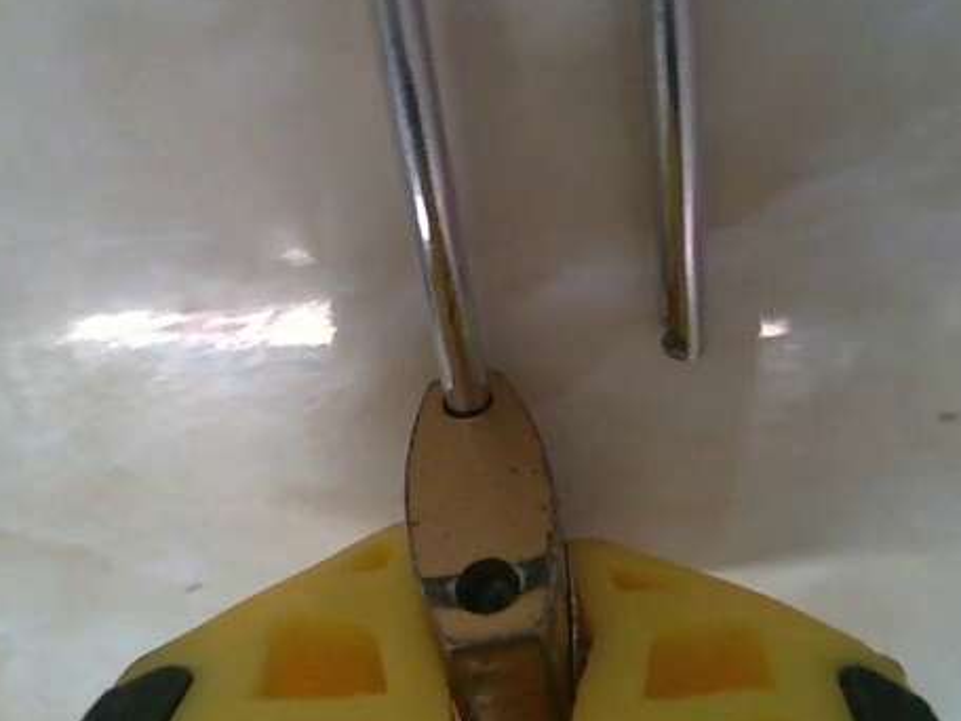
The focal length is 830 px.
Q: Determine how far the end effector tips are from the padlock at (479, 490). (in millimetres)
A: 22 millimetres.
